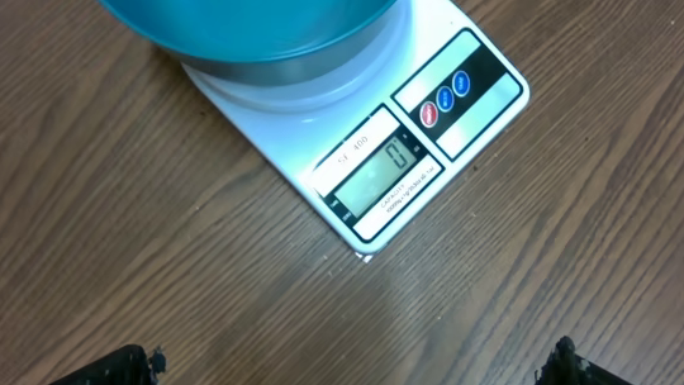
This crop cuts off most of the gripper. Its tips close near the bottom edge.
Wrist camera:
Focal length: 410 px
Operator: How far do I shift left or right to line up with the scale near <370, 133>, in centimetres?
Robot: 1.0 centimetres right.
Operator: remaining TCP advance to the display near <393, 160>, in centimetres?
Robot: 17.1 centimetres.
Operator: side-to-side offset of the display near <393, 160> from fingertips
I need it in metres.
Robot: 0.024 metres right.
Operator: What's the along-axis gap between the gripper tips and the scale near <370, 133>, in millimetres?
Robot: 177 millimetres.
